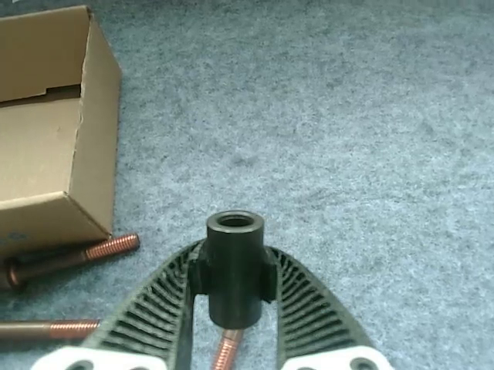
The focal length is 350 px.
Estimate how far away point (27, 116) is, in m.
0.258
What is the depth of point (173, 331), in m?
0.083
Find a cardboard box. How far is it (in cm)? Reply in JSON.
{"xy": [60, 73], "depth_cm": 25.7}
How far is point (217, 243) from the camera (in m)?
0.110
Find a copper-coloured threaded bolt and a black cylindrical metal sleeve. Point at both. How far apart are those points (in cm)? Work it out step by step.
Copper-coloured threaded bolt: at (232, 337), depth ≈ 16.8 cm
Black cylindrical metal sleeve: at (234, 246), depth ≈ 10.9 cm
Gap in the image plane ≈ 5.4 cm
Depth gap = 16.8 - 10.9 = 5.9 cm
Total distance = sqrt(gap in the image plane^2 + depth gap^2) = sqrt(5.4^2 + 5.9^2) = 8.0 cm
